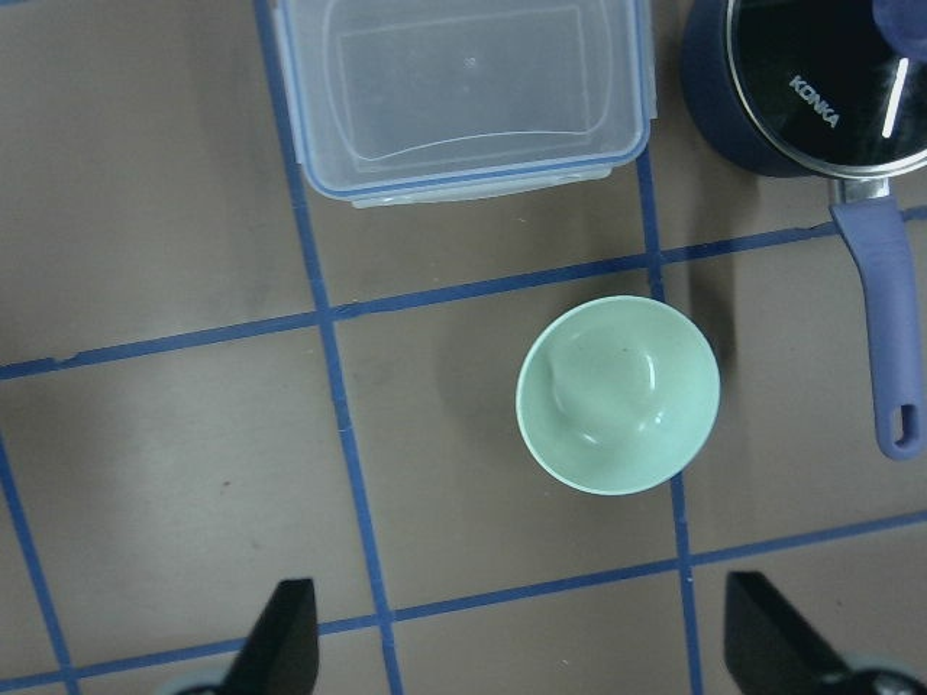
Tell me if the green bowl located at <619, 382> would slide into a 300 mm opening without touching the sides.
yep
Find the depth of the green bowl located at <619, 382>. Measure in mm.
487 mm
